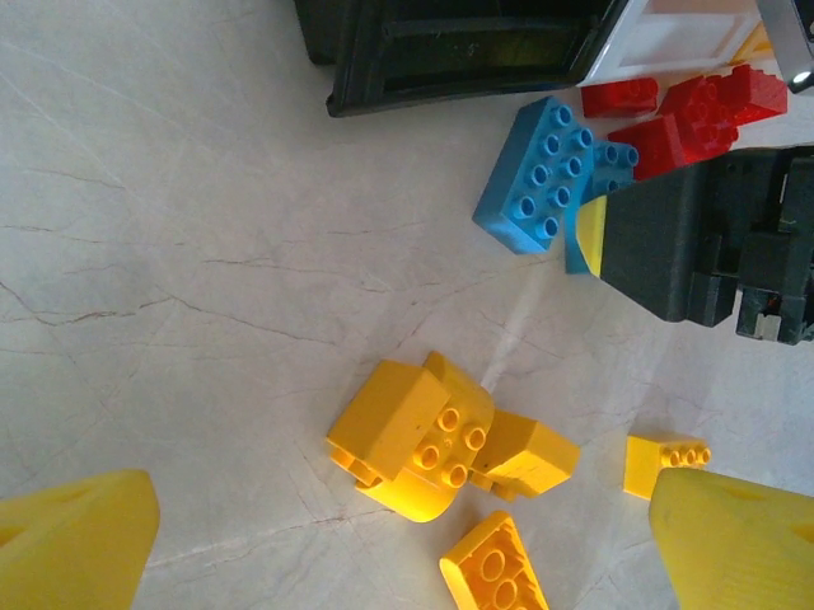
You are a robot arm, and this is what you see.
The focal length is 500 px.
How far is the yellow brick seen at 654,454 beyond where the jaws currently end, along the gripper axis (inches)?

5.4

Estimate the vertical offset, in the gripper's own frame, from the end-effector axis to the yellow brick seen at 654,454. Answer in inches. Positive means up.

-4.6

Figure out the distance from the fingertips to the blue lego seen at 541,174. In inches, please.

6.5

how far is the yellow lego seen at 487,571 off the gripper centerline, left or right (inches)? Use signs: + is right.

1.4

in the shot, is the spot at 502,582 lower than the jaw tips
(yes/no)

yes

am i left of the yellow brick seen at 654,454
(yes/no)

yes

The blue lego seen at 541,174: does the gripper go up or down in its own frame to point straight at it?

up

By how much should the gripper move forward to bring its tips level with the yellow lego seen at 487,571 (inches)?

2.7

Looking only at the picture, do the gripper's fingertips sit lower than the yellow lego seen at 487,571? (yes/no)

no

